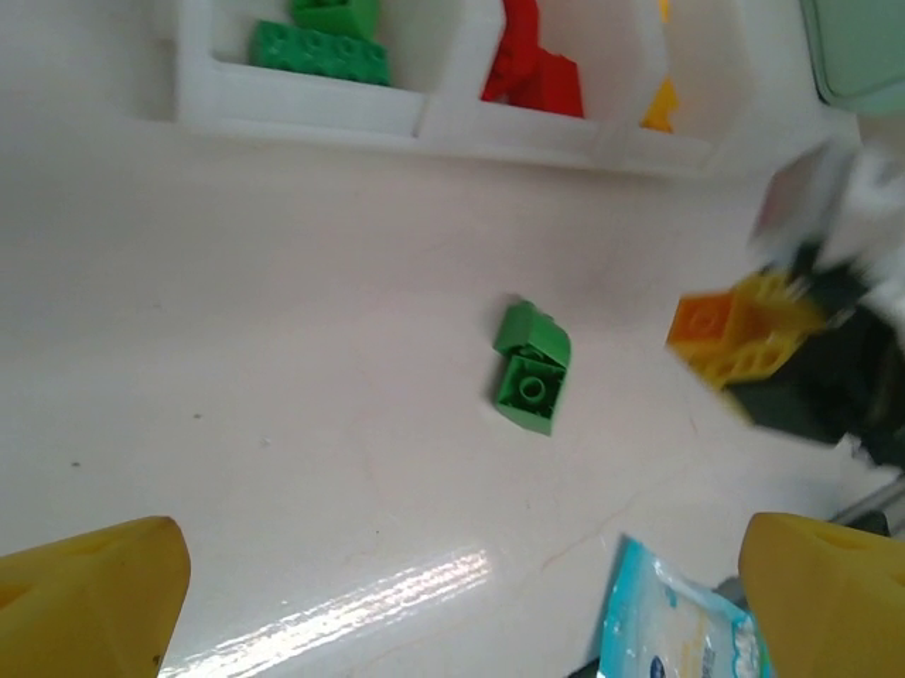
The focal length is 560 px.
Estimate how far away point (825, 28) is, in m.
0.60
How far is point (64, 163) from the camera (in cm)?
21.5
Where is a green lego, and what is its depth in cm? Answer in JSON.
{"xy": [357, 24], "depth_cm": 26.7}
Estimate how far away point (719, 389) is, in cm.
26.3
